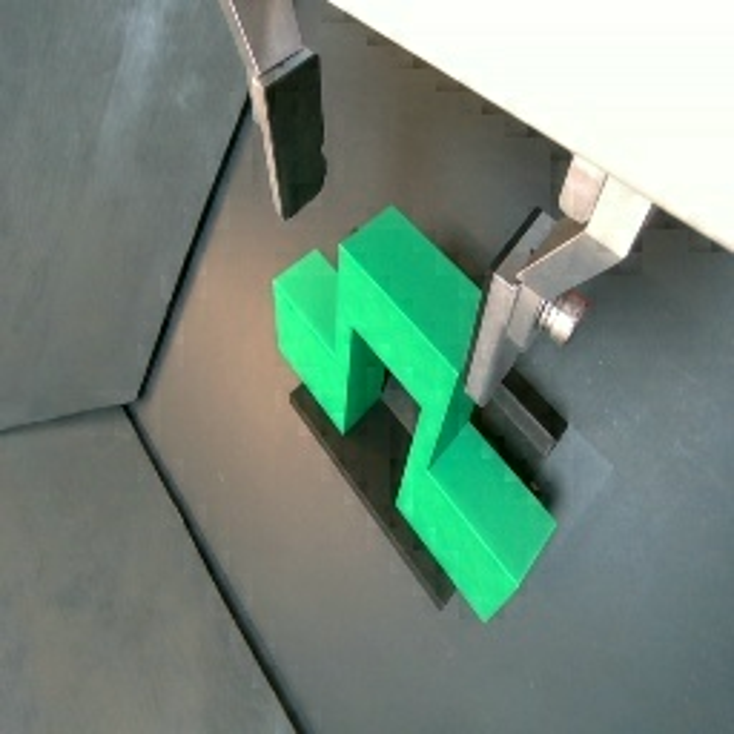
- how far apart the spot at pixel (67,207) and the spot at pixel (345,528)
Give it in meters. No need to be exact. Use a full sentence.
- A straight line from the spot at pixel (67,207) to the spot at pixel (345,528) would be 0.27 meters long.
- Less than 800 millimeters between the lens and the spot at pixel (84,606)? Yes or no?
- Yes.
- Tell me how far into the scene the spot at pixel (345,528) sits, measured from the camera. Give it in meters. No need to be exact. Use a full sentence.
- In this image, the depth of the spot at pixel (345,528) is roughly 0.29 meters.
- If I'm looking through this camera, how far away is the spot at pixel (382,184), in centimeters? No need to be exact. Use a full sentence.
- The distance between the lens and the spot at pixel (382,184) is 27 centimeters.
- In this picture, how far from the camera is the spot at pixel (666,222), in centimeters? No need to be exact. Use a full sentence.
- Along the camera's viewing axis, the spot at pixel (666,222) is 20 centimeters out.
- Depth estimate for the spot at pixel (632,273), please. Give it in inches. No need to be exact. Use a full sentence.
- Measured from the camera, the spot at pixel (632,273) is 8 inches away.
